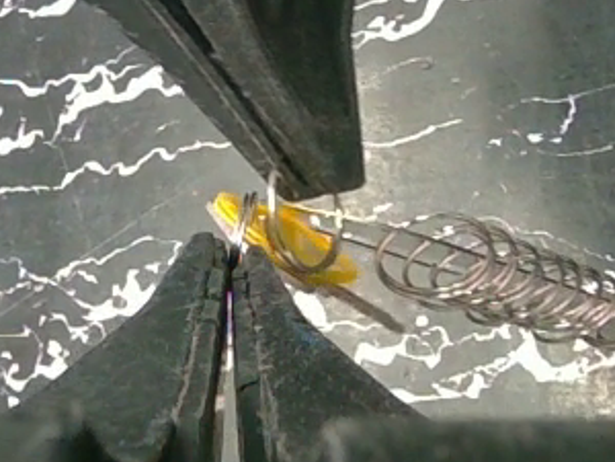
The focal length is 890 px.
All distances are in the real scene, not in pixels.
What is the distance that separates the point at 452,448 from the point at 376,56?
314mm

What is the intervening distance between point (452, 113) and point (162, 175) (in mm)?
131

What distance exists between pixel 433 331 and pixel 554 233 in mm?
52

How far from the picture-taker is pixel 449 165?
0.317 meters

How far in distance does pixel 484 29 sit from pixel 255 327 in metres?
0.242

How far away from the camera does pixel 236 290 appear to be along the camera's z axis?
12.5 centimetres

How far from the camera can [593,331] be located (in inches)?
10.96

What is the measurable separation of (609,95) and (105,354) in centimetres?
24.0

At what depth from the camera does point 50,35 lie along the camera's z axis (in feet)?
1.417

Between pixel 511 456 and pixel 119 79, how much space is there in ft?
1.279

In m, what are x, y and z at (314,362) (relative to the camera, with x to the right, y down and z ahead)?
(0.001, 0.013, 0.093)

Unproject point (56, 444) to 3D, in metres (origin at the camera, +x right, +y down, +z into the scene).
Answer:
(-0.010, 0.009, 0.036)

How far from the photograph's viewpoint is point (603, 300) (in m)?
0.278

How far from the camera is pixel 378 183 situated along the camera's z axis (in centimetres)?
33.0

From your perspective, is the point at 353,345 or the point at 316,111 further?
the point at 353,345

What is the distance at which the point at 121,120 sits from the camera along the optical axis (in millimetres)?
398

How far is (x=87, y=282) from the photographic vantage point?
0.393 metres

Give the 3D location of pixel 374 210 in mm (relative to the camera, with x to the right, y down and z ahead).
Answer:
(24, -8, 328)

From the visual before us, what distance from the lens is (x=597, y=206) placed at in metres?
0.290
